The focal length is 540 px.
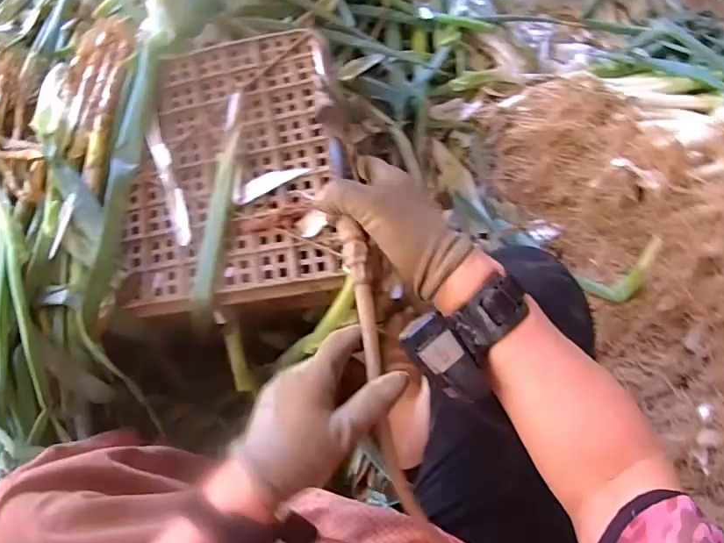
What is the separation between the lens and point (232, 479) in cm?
33.7

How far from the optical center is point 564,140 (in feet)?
2.902

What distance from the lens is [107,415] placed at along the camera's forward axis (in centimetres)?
71.6

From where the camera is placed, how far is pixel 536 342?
36.1 cm

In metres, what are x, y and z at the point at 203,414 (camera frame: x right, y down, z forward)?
(-0.272, 0.249, 0.887)

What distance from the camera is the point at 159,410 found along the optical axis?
0.800 m

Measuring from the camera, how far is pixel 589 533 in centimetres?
34.3

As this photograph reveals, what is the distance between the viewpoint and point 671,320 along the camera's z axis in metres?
0.731

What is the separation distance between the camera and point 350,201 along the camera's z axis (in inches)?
15.54

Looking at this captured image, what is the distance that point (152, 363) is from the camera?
0.771m
